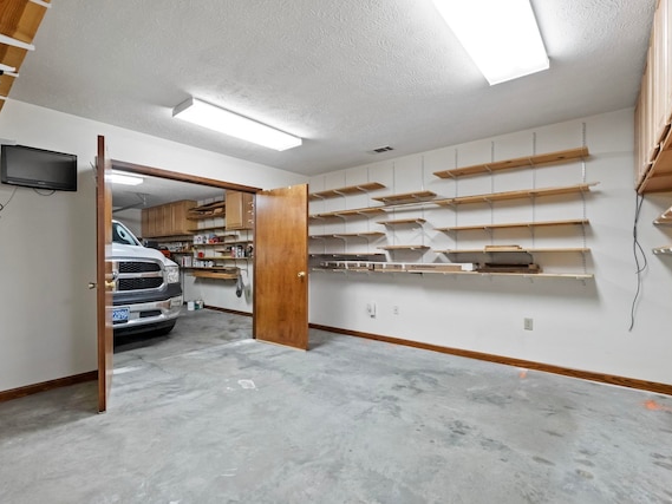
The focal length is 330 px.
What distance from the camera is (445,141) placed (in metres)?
3.85

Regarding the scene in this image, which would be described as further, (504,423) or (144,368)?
(144,368)

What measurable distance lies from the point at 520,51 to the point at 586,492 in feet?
8.14

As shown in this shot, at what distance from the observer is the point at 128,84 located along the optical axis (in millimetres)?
2588

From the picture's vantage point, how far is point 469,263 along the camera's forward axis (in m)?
3.55

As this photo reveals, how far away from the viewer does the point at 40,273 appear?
2.98 meters

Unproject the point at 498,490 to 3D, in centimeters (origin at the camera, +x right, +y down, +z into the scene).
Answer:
(81, 118, 164)

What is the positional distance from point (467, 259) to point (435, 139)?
143cm

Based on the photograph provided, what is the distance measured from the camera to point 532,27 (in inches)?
73.5

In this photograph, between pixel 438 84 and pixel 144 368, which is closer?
pixel 438 84

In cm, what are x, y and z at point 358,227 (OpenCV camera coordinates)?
(34, -37, 498)

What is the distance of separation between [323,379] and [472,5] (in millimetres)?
2972

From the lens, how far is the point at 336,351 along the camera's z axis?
4090 millimetres

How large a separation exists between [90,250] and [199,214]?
4.05 meters

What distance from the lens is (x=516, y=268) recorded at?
327 centimetres

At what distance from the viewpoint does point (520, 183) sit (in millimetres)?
3555

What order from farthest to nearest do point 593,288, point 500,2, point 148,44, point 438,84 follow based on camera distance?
point 593,288, point 438,84, point 148,44, point 500,2

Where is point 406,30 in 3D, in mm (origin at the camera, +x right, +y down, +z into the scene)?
(419, -1305, 1951)

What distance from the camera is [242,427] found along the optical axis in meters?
2.26

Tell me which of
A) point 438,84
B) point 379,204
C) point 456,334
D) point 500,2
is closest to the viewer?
point 500,2

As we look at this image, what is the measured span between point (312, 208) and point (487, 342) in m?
3.33

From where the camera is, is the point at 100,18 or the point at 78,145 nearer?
the point at 100,18

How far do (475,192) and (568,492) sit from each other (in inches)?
116
